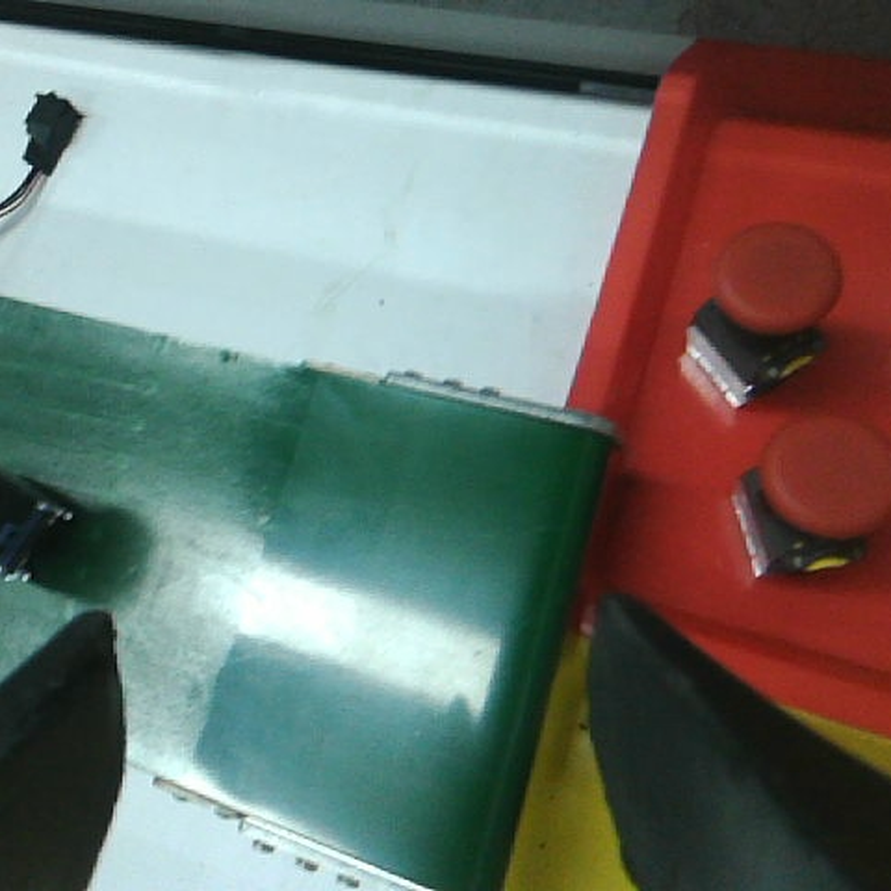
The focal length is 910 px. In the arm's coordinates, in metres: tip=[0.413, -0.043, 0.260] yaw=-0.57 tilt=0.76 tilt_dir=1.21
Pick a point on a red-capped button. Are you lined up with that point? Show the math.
Red-capped button: pixel (776, 268)
Where the gripper would land, going straight down: (484, 738)
Gap right in the image ≈ 0.103 m
Gap up in the image ≈ 0.137 m
Image right, in the arm's axes = (cos(yaw), sin(yaw)) = (cos(-0.57), sin(-0.57)) = (0.842, -0.540)
Image up, in the arm's axes = (-sin(yaw), cos(yaw)) = (0.540, 0.842)
Move = gap right · image right + gap up · image up = 0.103 · (0.842, -0.540) + 0.137 · (0.540, 0.842) = (0.161, 0.060) m
New position = tip + move = (0.413, -0.043) + (0.161, 0.060) = (0.574, 0.017) m
Distance to move = √(0.161² + 0.060²) = 0.172 m
Lined up (within 0.02 m)? 0.172 ≥ 0.02, so no
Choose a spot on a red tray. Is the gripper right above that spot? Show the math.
Red tray: pixel (830, 143)
Where the gripper would land, going straight down: (484, 738)
Gap right in the image ≈ 0.154 m
Gap up in the image ≈ 0.229 m
Image right, in the arm's axes = (cos(yaw), sin(yaw)) = (cos(-0.57), sin(-0.57)) = (0.842, -0.540)
Image up, in the arm's axes = (-sin(yaw), cos(yaw)) = (0.540, 0.842)
Move = gap right · image right + gap up · image up = 0.154 · (0.842, -0.540) + 0.229 · (0.540, 0.842) = (0.253, 0.110) m
New position = tip + move = (0.413, -0.043) + (0.253, 0.110) = (0.666, 0.067) m
Distance to move = √(0.253² + 0.110²) = 0.276 m
Lined up (within 0.02 m)? 0.276 ≥ 0.02, so no
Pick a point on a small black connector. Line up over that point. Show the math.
Small black connector: pixel (51, 125)
Where the gripper would land, going straight down: (484, 738)
Gap right in the image ≈ -0.201 m
Gap up in the image ≈ 0.304 m
Image right, in the arm's axes = (cos(yaw), sin(yaw)) = (cos(-0.57), sin(-0.57)) = (0.842, -0.540)
Image up, in the arm's axes = (-sin(yaw), cos(yaw)) = (0.540, 0.842)
Move = gap right · image right + gap up · image up = -0.201 · (0.842, -0.540) + 0.304 · (0.540, 0.842) = (-0.005, 0.365) m
New position = tip + move = (0.413, -0.043) + (-0.005, 0.365) = (0.408, 0.322) m
Distance to move = √((-0.005)² + 0.365²) = 0.365 m
Lined up to begin with (within 0.02 m)? 0.365 ≥ 0.02, so no
